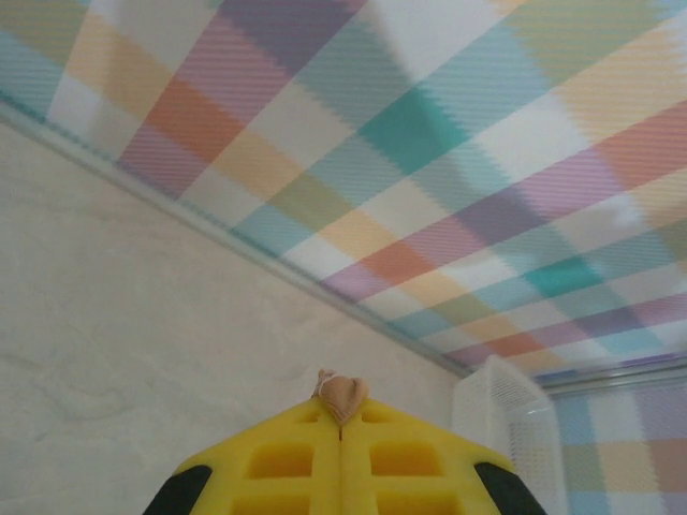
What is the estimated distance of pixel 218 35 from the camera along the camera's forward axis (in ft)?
1.285

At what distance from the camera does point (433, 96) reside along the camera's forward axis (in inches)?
16.29

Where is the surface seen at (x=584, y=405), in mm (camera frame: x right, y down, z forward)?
(531, 314, 896)

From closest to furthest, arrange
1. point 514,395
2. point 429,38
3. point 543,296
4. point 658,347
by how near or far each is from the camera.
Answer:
point 429,38 → point 543,296 → point 658,347 → point 514,395

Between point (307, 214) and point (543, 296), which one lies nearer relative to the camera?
point (307, 214)

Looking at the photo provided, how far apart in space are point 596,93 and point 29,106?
0.610m

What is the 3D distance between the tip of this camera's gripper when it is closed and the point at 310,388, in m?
0.545

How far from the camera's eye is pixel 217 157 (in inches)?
20.42

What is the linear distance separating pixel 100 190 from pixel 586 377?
96.1 centimetres

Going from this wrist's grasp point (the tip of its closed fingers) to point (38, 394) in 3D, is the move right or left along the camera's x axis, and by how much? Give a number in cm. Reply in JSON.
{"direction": "left", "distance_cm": 28.5}

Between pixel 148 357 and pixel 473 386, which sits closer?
pixel 148 357

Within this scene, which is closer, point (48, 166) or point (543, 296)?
point (48, 166)

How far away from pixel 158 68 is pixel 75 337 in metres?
0.291

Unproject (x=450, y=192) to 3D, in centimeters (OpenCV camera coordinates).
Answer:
(13.9, -8.1, 51.7)

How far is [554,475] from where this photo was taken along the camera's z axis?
0.817 meters

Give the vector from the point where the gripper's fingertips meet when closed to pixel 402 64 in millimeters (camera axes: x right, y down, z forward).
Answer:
(60, -217, 299)

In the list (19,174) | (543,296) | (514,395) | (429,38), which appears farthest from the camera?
(514,395)

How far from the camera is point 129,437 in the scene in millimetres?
435

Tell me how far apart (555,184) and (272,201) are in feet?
1.154

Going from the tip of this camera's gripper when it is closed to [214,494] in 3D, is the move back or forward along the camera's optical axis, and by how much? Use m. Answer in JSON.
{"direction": "back", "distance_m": 0.036}

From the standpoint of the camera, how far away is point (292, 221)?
601 millimetres

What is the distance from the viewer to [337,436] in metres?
0.071

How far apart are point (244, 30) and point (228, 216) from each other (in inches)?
10.96

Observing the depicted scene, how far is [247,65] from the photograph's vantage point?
0.414 meters

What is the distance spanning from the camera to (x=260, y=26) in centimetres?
37.9

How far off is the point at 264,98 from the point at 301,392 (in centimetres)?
39.5

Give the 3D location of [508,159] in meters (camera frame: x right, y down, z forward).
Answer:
(0.189, -0.110, 0.464)
